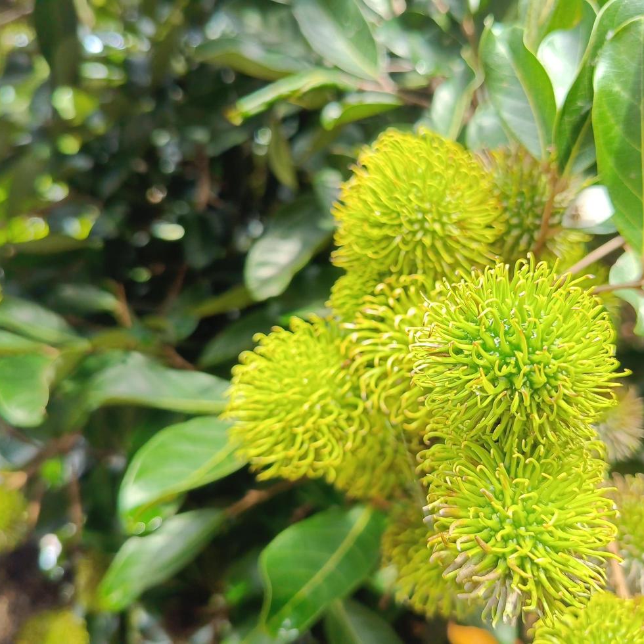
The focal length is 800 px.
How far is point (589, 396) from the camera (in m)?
0.206
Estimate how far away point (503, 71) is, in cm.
24.8
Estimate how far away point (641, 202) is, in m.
0.221
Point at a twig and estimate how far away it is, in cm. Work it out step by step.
Pixel: (597, 255)
Edge pixels: (568, 272), (623, 238)
Size in pixels = √((623 - 568)² + (272 - 238)²) = 65 px
Real size ≈ 2.0 cm
Depth = focal length · real size / size in pixels = 800 · 2.0 / 65 = 24.6 cm
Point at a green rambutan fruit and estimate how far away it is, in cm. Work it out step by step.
Pixel: (516, 355)
Edge pixels: (411, 349), (616, 360)
Size in pixels = √((616 - 411)² + (360 - 349)²) = 205 px
Real size ≈ 5.2 cm
Depth = focal length · real size / size in pixels = 800 · 5.2 / 205 = 20.3 cm
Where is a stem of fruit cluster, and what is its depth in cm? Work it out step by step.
Pixel: (618, 573)
Edge pixels: (611, 542), (624, 598)
Size in pixels = √((624 - 611)² + (598 - 542)²) = 57 px
Real size ≈ 1.8 cm
Depth = focal length · real size / size in pixels = 800 · 1.8 / 57 = 25.3 cm
